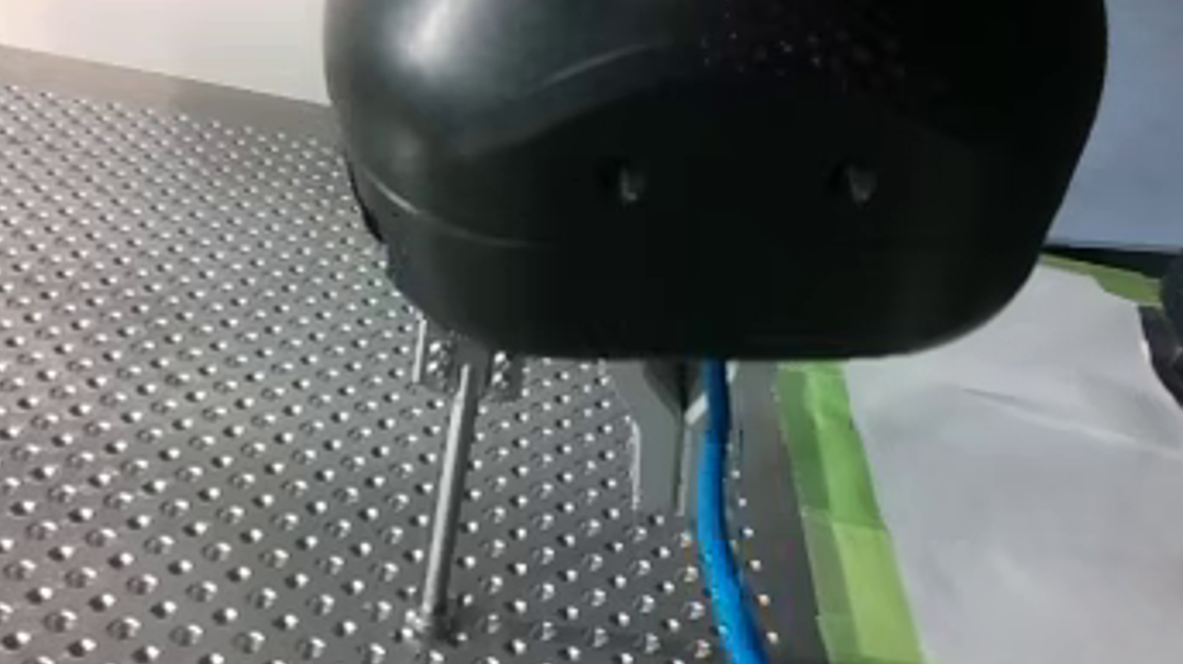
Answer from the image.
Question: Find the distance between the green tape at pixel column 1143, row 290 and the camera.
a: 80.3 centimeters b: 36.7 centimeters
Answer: a

